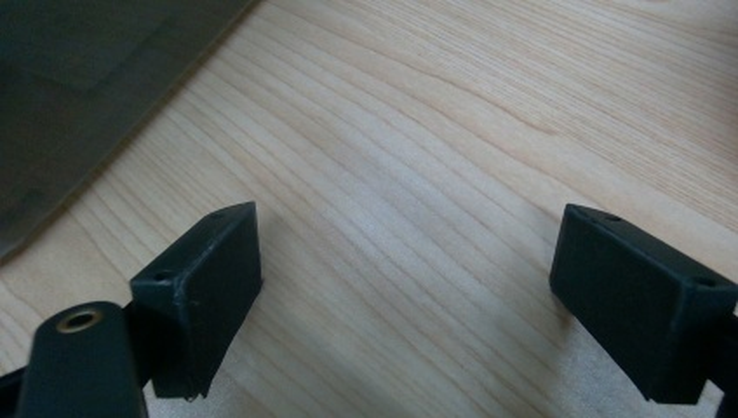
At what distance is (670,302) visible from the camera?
60 millimetres

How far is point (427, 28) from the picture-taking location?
15.0 cm

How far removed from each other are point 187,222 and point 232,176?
19mm

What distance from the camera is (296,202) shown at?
0.372 ft

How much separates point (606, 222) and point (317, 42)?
0.387 feet

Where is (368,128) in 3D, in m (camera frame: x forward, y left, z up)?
(0.126, 0.000, 0.027)

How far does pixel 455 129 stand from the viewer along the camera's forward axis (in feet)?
0.412

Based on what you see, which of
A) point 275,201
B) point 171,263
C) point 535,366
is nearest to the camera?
point 171,263

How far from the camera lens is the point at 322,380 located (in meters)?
0.091

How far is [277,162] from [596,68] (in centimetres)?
12.0

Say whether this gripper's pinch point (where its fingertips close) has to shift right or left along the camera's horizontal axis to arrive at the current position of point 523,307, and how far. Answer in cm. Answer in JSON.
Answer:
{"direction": "right", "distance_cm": 3.1}

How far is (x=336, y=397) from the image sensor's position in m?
0.089

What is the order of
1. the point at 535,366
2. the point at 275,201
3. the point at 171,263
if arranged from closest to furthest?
1. the point at 171,263
2. the point at 535,366
3. the point at 275,201

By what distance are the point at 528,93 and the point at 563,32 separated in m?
0.039

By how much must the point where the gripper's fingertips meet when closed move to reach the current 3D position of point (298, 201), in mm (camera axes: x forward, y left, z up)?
(1, 30, 9)

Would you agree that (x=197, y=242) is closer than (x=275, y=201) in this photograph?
Yes

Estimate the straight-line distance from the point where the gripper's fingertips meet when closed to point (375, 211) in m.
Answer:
0.009

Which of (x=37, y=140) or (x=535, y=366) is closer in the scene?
(x=535, y=366)

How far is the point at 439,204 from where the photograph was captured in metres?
0.112

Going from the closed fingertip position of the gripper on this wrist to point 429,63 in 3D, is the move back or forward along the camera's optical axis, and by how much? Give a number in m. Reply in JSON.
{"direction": "forward", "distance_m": 0.028}

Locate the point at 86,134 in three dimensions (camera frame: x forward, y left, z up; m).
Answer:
(0.125, 0.094, 0.024)

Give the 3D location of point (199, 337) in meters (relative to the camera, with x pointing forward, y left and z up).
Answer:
(0.064, 0.029, -0.022)

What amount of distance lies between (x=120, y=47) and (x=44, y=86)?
1.16 inches

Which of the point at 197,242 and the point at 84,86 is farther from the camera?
the point at 84,86

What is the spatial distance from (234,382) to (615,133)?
0.137 m

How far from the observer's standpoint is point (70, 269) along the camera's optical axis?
0.104 meters

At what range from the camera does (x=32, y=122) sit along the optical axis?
0.127 meters
